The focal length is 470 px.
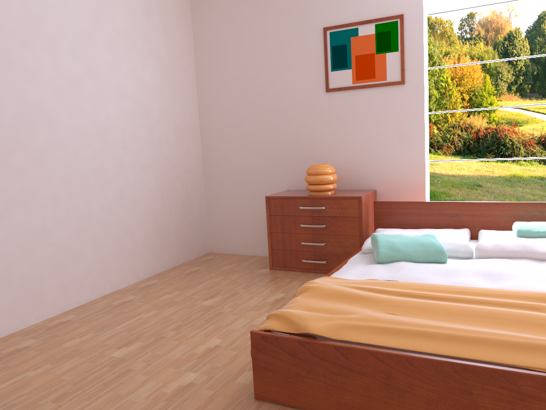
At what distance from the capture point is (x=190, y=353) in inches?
96.1

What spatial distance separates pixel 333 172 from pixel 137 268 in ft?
5.76

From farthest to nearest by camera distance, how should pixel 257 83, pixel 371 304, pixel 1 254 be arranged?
pixel 257 83 → pixel 1 254 → pixel 371 304

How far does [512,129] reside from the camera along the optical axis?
5212mm

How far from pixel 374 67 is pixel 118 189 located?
2.21 metres

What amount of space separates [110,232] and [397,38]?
8.64ft

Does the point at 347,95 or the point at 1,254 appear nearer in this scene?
the point at 1,254

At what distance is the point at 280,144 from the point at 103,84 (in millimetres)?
1539

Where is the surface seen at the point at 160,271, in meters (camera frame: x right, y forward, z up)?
(-0.97, 4.06, -0.57)

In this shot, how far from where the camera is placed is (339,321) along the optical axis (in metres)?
1.89

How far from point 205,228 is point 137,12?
202 cm

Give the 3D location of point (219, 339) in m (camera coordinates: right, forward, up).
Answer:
(-0.29, 2.59, -0.74)

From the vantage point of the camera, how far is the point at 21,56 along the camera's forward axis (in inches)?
114

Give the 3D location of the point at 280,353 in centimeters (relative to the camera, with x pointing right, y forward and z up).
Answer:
(3, 188, -59)

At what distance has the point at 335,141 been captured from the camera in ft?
13.0

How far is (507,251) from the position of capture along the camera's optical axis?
8.96 feet

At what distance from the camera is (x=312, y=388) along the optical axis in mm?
1837

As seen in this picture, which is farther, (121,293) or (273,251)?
(273,251)

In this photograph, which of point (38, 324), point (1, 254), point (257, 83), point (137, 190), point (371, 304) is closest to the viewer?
point (371, 304)

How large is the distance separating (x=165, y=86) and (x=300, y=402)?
3051 mm

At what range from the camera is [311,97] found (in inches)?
158

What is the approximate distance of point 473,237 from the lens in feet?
11.0
